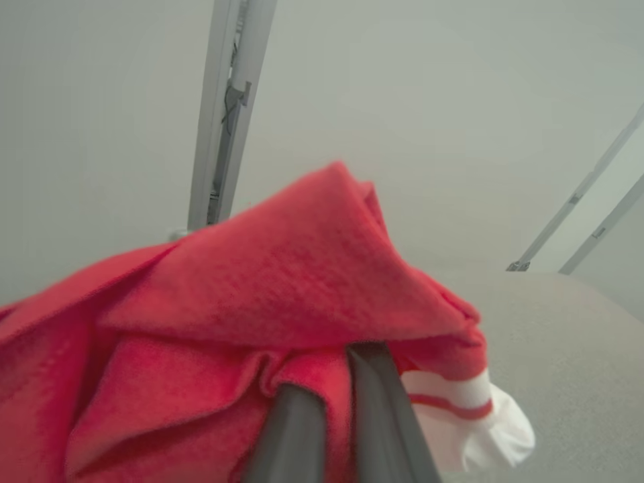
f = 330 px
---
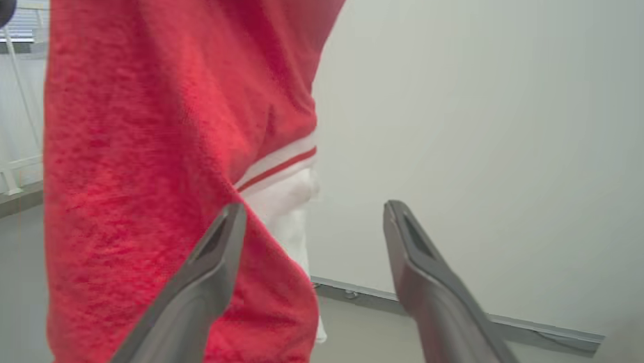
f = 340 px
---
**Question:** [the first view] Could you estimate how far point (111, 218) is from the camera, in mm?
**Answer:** About 544 mm

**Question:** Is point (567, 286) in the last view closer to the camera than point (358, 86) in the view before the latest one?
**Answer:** No

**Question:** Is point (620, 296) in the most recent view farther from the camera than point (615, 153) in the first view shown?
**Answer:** No

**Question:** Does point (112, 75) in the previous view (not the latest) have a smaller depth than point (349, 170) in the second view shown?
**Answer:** Yes

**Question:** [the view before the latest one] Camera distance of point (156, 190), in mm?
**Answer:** About 546 mm

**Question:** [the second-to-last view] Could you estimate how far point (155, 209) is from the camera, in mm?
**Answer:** About 563 mm

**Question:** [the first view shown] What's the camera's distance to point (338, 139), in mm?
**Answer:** About 604 mm

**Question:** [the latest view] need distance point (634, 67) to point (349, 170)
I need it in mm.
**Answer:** About 523 mm

